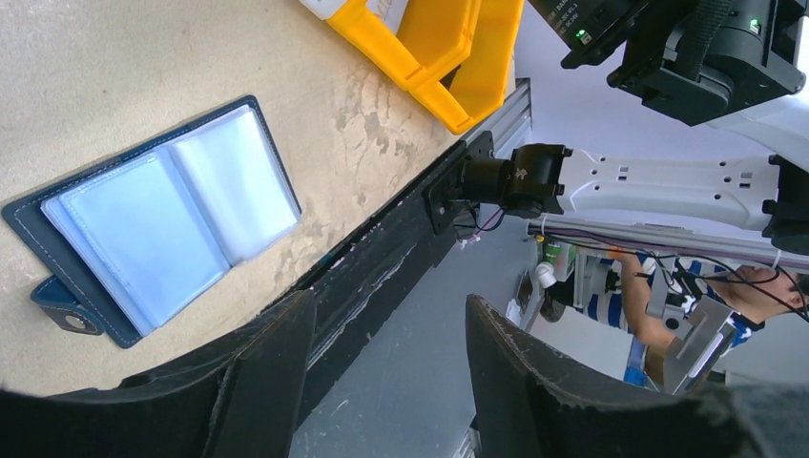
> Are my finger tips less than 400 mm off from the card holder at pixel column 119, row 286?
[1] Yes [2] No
[1] Yes
